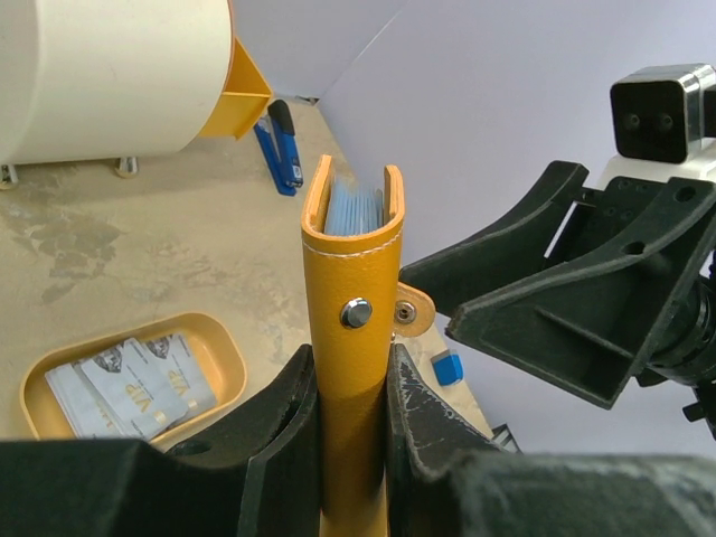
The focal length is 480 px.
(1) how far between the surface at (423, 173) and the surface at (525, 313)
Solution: The distance is about 715 millimetres.
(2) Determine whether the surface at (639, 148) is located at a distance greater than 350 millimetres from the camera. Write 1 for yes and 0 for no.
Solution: 0
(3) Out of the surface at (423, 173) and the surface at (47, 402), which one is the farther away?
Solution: The surface at (423, 173), it's more distant.
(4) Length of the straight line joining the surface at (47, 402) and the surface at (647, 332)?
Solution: Just about 429 millimetres.
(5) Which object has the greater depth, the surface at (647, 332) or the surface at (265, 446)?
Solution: The surface at (647, 332) lies farther out.
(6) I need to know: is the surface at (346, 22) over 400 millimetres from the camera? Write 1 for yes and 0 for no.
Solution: 1
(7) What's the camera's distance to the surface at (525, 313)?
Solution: 181 millimetres.
